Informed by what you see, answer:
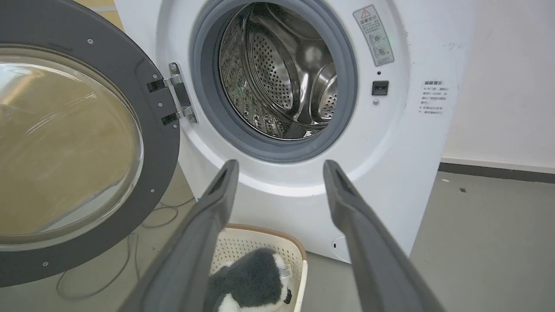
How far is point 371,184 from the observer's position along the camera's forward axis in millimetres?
389

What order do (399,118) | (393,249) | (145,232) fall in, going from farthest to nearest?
(145,232), (399,118), (393,249)

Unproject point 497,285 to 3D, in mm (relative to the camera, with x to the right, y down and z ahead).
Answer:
(530, 309, 464)

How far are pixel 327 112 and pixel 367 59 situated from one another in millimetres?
423

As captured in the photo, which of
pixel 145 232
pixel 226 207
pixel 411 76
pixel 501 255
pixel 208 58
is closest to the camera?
pixel 226 207

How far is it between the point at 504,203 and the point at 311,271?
0.673m

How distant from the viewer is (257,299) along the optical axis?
0.437 meters

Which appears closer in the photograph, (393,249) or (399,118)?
(393,249)

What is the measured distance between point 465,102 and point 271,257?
2.477 feet

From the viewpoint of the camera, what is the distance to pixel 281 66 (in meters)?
0.728

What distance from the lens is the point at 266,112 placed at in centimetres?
77.1

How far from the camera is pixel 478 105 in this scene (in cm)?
63.7

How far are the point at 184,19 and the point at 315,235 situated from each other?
0.553m

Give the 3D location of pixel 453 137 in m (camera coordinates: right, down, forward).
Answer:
(0.619, -0.066, 0.717)

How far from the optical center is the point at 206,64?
1.437 feet

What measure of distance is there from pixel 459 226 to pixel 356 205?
0.768 m

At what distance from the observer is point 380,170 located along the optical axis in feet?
1.206

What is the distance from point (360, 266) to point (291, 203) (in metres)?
0.446

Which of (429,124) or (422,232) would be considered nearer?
(429,124)

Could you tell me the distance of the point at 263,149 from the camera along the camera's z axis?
49.2 centimetres

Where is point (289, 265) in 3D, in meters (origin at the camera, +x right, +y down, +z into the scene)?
(0.029, 0.241, 0.462)

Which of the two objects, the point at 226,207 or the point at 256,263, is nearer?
the point at 226,207

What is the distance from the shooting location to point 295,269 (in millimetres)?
466
